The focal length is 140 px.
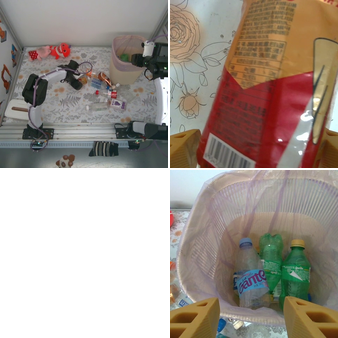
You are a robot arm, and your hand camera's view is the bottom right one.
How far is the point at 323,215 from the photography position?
0.27m

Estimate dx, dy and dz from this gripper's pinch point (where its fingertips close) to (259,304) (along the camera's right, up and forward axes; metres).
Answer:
(0.012, -0.060, 0.163)

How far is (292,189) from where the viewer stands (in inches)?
10.51

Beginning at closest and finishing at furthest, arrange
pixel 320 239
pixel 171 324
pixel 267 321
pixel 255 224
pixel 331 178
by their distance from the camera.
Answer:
pixel 171 324 → pixel 267 321 → pixel 331 178 → pixel 320 239 → pixel 255 224

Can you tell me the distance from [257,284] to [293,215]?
18.3 centimetres

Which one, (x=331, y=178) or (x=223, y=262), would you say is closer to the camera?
(x=331, y=178)

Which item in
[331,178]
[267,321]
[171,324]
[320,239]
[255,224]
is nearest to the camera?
[171,324]

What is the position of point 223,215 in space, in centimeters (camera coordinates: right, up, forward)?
(-6.3, 8.0, 28.3)

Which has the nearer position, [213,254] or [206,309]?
[206,309]

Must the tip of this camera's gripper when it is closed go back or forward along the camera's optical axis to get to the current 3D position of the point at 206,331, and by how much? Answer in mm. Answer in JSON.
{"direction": "back", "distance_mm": 25}

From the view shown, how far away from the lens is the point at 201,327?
0.06m

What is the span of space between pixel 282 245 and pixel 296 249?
38 millimetres

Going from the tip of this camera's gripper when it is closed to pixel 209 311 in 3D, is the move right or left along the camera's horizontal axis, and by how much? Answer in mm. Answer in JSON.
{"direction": "left", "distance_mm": 22}

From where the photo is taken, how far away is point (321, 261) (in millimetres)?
301

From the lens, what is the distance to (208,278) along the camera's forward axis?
0.704 feet

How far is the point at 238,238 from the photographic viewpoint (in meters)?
0.37

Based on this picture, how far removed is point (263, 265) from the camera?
312mm

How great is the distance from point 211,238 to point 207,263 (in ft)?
0.15

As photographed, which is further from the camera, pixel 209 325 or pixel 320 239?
pixel 320 239

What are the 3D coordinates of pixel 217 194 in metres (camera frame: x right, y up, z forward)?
(-0.068, 0.109, 0.249)

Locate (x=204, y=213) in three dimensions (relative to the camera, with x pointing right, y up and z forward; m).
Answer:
(-0.081, 0.066, 0.221)

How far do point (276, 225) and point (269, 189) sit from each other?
10.5 centimetres

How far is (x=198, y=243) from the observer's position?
0.685ft

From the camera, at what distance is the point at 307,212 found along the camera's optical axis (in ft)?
0.98

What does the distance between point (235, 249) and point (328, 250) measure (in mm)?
218

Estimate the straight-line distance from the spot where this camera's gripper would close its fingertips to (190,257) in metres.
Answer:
0.13

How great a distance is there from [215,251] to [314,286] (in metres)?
0.24
